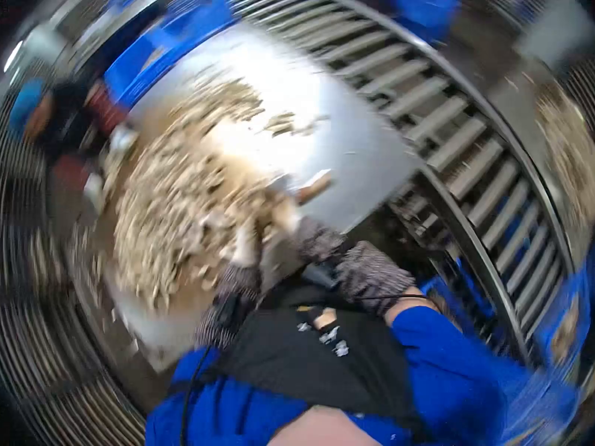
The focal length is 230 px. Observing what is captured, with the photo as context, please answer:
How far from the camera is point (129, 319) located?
69.4 cm

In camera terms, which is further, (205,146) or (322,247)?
(205,146)

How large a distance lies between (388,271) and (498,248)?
2.177ft

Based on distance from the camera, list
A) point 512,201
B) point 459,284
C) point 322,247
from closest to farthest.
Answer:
point 322,247 < point 512,201 < point 459,284

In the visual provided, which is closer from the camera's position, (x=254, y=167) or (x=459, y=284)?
(x=254, y=167)

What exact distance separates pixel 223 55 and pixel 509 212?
4.747 feet

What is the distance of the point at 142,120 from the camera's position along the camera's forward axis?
2.621 ft

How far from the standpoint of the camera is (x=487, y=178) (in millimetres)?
659

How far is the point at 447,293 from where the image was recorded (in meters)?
1.081

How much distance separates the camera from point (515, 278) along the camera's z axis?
1.849 ft

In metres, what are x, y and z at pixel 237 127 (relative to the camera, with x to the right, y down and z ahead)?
(-0.212, -0.331, 0.724)

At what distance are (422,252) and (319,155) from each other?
2.725 ft

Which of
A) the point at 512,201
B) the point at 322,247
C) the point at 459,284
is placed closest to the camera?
the point at 322,247

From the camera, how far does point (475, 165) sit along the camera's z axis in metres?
0.680

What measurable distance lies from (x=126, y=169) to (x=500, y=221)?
5.293ft

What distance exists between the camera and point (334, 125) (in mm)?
715

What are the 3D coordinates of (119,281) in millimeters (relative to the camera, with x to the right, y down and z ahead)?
(-725, 235, 694)

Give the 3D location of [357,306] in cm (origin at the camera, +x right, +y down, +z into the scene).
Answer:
(11.2, 15.8, 39.7)

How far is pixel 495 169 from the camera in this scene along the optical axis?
0.646 m

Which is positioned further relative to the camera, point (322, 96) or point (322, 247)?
point (322, 96)

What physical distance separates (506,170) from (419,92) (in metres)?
0.505

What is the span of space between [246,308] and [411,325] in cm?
31.5

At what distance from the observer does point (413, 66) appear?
2.393 ft
